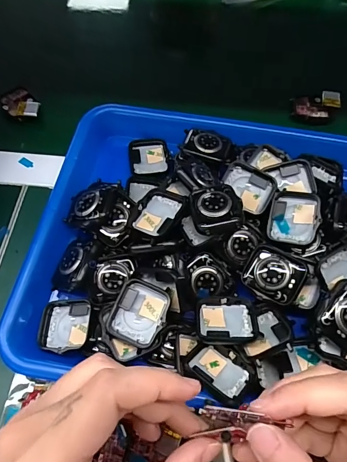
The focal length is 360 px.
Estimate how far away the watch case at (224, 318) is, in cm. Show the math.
Edge pixels: (196, 322), (256, 322)
Physical size: about 4.2 cm
Size in the image = 256 - 196 = 60 px
Depth = focal length * physical size / size in the image = 360 * 4.2 / 60 = 25.2 cm
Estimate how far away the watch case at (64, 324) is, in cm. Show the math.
Edge pixels: (62, 300), (62, 353)
Physical size: about 3.8 cm
Size in the image = 353 - 300 = 53 px
Depth = focal length * physical size / size in the image = 360 * 3.8 / 53 = 25.8 cm
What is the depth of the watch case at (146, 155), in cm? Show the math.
Edge pixels: (128, 157), (169, 157)
Physical size: about 3.7 cm
Size in the image = 169 - 128 = 41 px
Depth = focal length * physical size / size in the image = 360 * 3.7 / 41 = 32.5 cm
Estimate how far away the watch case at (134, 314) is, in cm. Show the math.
Edge pixels: (153, 285), (125, 342)
Physical size: about 4.4 cm
Size in the image = sqrt((153 - 125)^2 + (342 - 285)^2) = 64 px
Depth = focal length * physical size / size in the image = 360 * 4.4 / 64 = 24.8 cm
